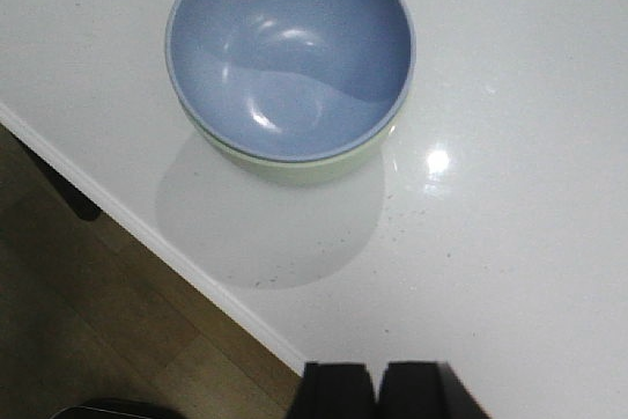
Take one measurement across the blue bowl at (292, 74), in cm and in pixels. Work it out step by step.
True size ~ 12.8 cm
Edge pixels: (170, 75), (409, 75)
Size in pixels = 409 - 170 = 239 px
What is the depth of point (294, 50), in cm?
36.7
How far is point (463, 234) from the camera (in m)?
0.354
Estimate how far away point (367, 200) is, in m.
0.359
